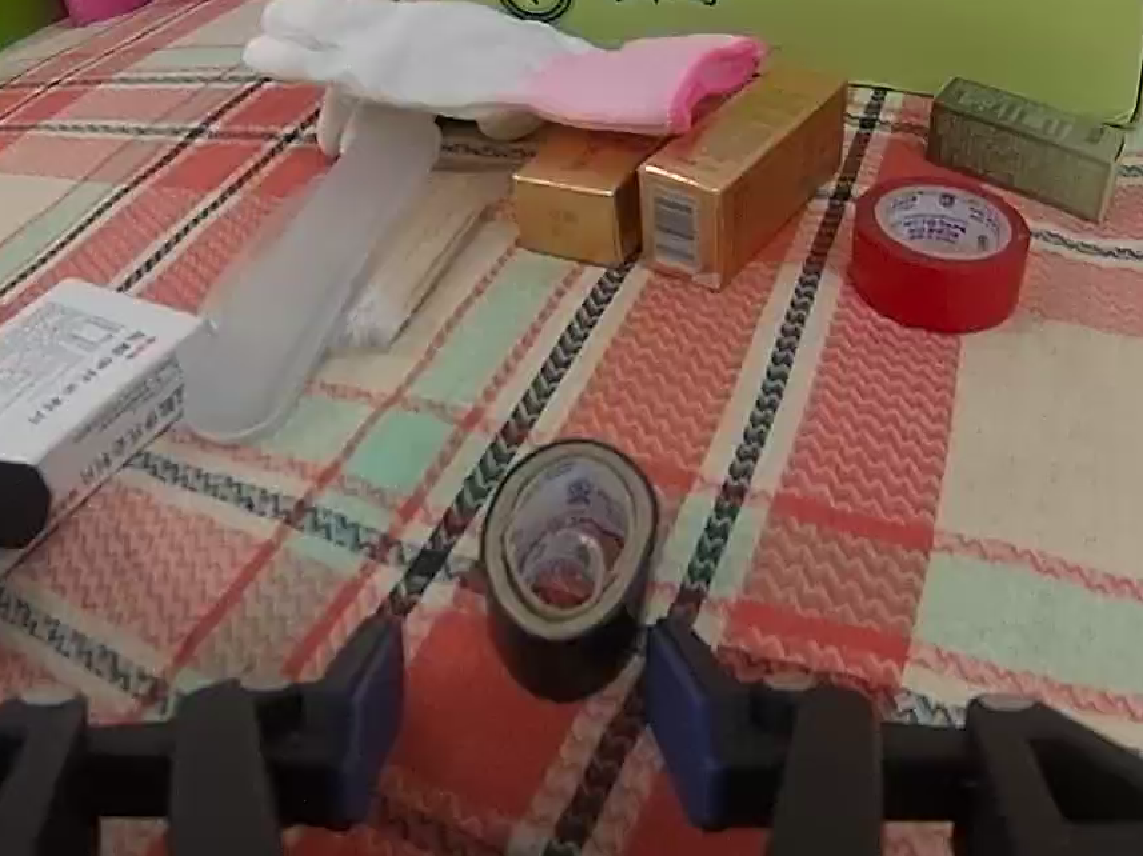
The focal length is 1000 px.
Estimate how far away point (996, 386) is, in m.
0.212
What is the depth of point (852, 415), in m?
0.211
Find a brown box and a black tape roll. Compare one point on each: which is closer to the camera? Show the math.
Brown box: pixel (720, 188), depth ~ 23.4 cm
Black tape roll: pixel (572, 520), depth ~ 16.4 cm
Depths: 16.4 < 23.4
Closer to the camera: black tape roll
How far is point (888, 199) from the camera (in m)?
0.245
